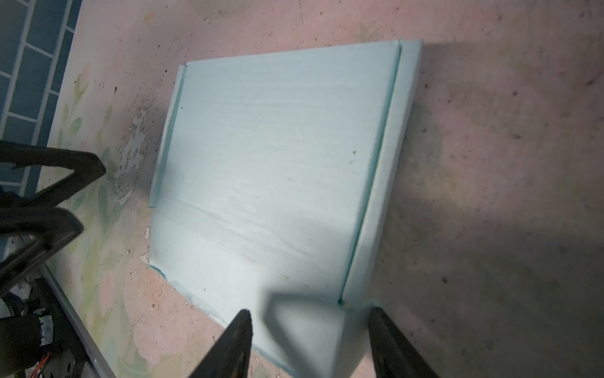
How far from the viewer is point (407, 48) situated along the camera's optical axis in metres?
0.083

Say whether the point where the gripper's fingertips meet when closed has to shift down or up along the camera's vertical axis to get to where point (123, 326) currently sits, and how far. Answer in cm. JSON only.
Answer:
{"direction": "down", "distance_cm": 7.9}

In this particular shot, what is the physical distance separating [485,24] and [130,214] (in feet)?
1.113

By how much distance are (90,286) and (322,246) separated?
348 mm

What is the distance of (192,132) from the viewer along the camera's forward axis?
14.0 centimetres

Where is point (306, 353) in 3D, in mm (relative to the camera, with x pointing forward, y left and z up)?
(90, 0, -61)

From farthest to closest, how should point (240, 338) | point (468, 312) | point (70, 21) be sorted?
point (70, 21) > point (468, 312) > point (240, 338)

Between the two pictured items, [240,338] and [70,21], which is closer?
[240,338]

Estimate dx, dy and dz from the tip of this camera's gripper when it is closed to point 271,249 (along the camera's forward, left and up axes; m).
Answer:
(0.007, 0.016, 0.027)

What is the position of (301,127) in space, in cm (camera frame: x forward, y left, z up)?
(10.1, 0.3, 3.1)

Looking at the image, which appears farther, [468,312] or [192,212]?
[192,212]

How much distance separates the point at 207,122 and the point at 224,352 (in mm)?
117

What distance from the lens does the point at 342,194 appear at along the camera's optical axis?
0.088m

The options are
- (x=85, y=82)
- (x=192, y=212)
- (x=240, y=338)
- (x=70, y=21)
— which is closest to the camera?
(x=240, y=338)

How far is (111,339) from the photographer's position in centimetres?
23.8

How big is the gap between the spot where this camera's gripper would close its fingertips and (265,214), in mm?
48

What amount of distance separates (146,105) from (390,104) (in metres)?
0.289

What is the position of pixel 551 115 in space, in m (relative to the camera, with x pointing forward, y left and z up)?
(0.093, -0.107, 0.034)

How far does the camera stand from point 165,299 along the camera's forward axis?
20.0 centimetres

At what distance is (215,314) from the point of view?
11.8cm

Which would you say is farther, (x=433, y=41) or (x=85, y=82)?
(x=85, y=82)

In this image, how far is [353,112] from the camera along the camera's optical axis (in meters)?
0.090

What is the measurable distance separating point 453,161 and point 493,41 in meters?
0.058

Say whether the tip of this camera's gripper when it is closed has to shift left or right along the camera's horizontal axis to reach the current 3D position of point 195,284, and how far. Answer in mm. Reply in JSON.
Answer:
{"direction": "left", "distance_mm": 65}

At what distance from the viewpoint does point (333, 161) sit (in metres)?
0.091

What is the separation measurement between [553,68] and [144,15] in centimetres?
40.7

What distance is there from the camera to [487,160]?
0.101 metres
